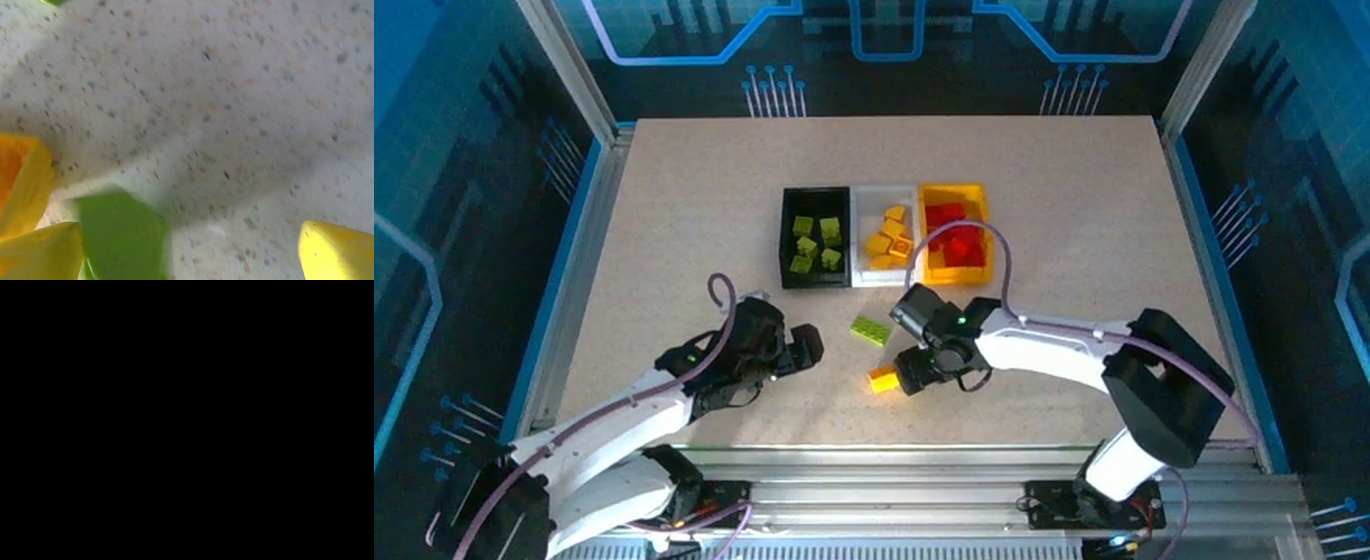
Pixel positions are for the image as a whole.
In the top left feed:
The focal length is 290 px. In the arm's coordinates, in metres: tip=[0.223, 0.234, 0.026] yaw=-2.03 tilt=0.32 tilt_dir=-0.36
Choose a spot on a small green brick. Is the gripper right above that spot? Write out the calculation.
Small green brick: pixel (122, 248)
Going straight down, the gripper lands at: (191, 212)
Error right in the picture ≈ -0.022 m
Error up in the picture ≈ -0.002 m
Picture right, in the arm's axes = (cos(yaw), sin(yaw)) = (cos(-2.03), sin(-2.03)) = (-0.443, -0.896)
Picture up, in the arm's axes = (-sin(yaw), cos(yaw)) = (0.896, -0.443)
Move = error right · picture right + error up · picture up = -0.022 · (-0.443, -0.896) + (-0.002) · (0.896, -0.443) = (0.008, 0.021) m
Target = tip + move = (0.223, 0.234) + (0.008, 0.021) = (0.231, 0.255) m
Distance to move = √(0.008² + 0.021²) = 0.022 m
Lined up (within 0.02 m)? 0.022 ≥ 0.02, so no
